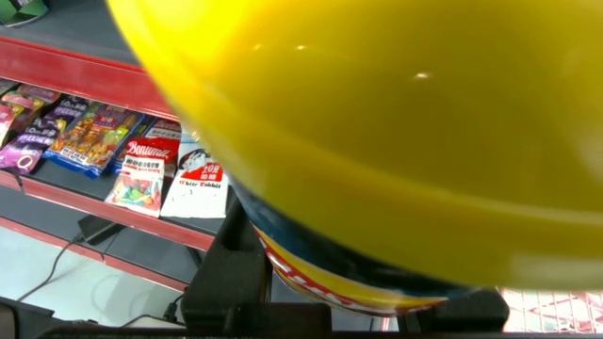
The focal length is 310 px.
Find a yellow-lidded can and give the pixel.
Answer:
(378, 122)

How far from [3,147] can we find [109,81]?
70.7 centimetres

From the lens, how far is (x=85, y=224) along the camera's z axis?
40.65 inches

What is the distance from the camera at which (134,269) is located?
1004mm

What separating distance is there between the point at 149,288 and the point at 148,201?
56.0 centimetres

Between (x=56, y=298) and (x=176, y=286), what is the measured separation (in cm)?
44.7

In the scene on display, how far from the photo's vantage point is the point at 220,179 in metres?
0.650

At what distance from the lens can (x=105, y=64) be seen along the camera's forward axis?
0.256 meters

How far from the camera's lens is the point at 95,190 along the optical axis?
2.151 ft

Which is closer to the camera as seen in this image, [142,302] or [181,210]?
[181,210]

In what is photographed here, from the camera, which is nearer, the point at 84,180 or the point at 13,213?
the point at 84,180

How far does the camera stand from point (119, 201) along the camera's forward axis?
64.0cm

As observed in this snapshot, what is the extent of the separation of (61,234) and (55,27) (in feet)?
3.300

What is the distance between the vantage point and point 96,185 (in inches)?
26.01

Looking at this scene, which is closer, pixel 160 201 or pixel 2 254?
pixel 160 201

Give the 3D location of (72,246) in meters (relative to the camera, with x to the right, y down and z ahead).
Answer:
(-0.787, 0.268, 1.042)

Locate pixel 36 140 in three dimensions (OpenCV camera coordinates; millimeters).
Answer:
(-627, -64, 718)

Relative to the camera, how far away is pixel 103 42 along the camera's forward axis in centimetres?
27.3
